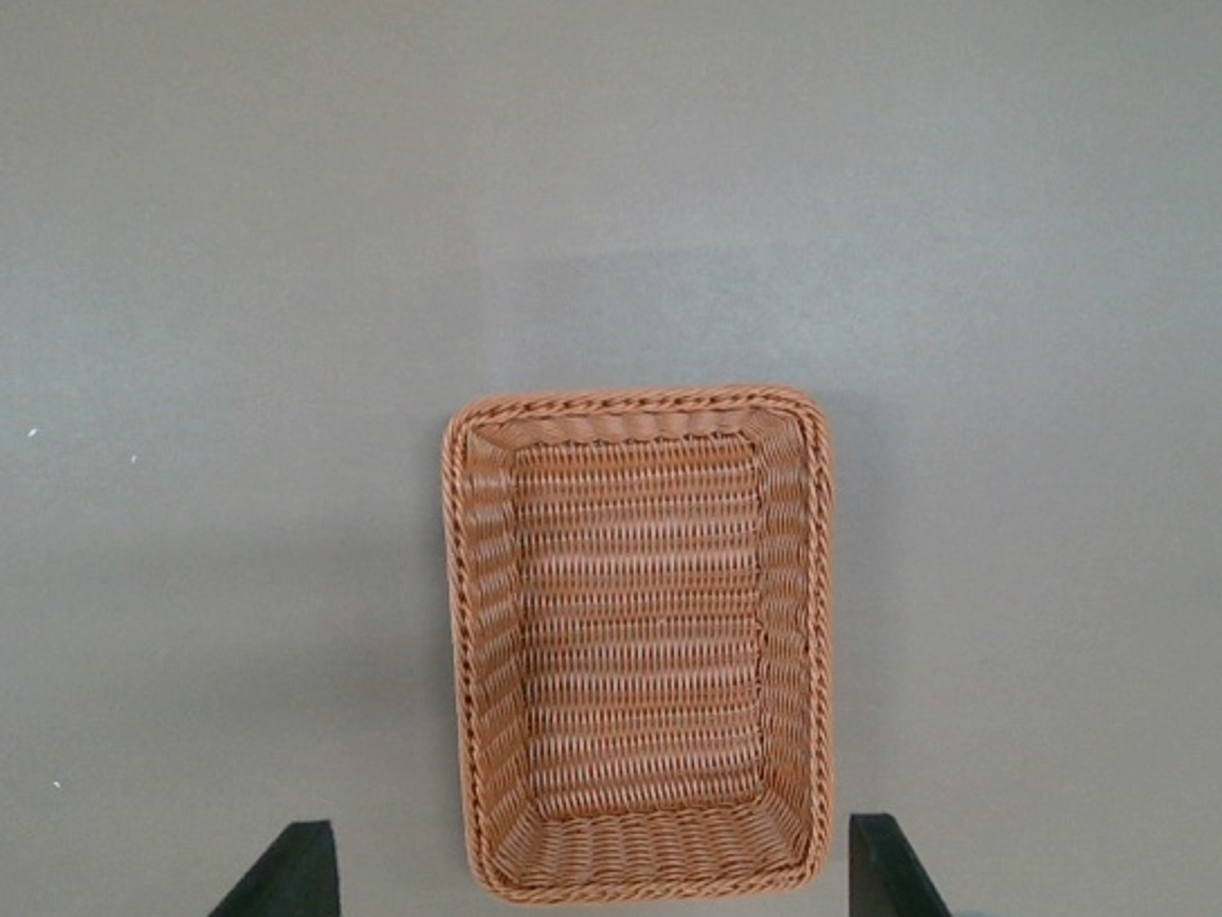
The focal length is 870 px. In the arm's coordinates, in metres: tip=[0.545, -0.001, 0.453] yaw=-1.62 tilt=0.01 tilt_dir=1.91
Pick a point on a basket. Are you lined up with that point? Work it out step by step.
Basket: at (639, 536)
Going straight down, the gripper lands at: (634, 526)
Error right in the image ~ 0.003 m
Error up in the image ~ -0.006 m
Image right, in the arm's axes = (cos(yaw), sin(yaw)) = (cos(-1.62), sin(-1.62)) = (-0.049, -0.999)
Image up, in the arm's axes = (-sin(yaw), cos(yaw)) = (0.999, -0.049)
Move = error right * image right + error up * image up = 0.003 * (-0.049, -0.999) + (-0.006) * (0.999, -0.049) = (-0.006, -0.003) m
Goal = tip + move = (0.545, -0.001) + (-0.006, -0.003) = (0.539, -0.004) m
Distance to move = sqrt((-0.006)**2 + (-0.003)**2) = 0.007 m
Lined up (within 0.02 m)? 0.007 < 0.02, so yes
